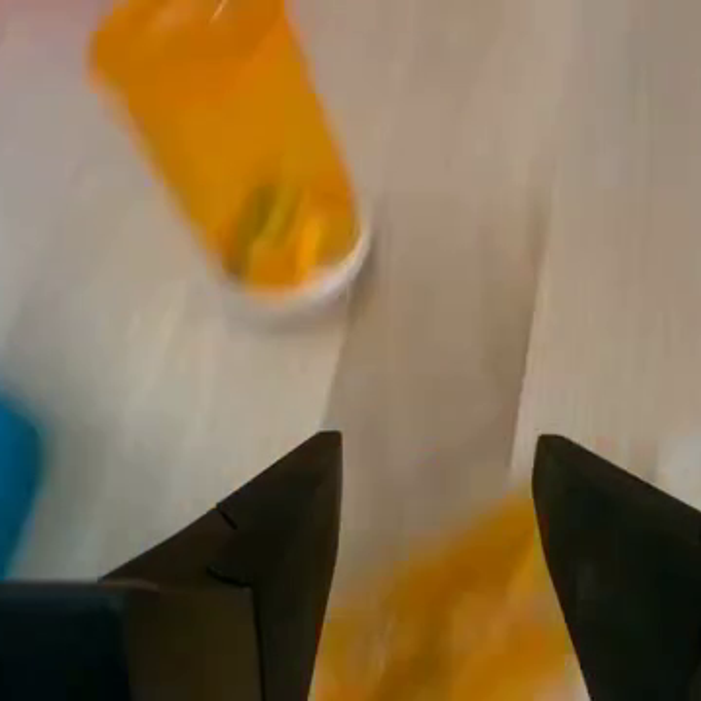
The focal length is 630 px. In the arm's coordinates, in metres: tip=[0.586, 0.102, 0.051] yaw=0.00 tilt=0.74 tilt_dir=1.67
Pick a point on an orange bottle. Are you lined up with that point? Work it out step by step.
Orange bottle: at (448, 614)
Spot straight below the gripper: (444, 504)
Gap right in the picture ≈ -0.001 m
Gap up in the picture ≈ -0.024 m
Picture right, in the arm's axes = (cos(yaw), sin(yaw)) = (cos(0.00), sin(0.00)) = (1.000, 0.000)
Picture up, in the arm's axes = (-sin(yaw), cos(yaw)) = (0.000, 1.000)
Move = gap right × picture right + gap up × picture up = -0.001 × (1.000, 0.000) + (-0.024) × (0.000, 1.000) = (-0.001, -0.024) m
New position = tip + move = (0.586, 0.102) + (-0.001, -0.024) = (0.585, 0.078) m
Length of the move = √((-0.001)² + (-0.024)²) = 0.024 m
Lined up (within 0.02 m)? 0.024 ≥ 0.02, so no
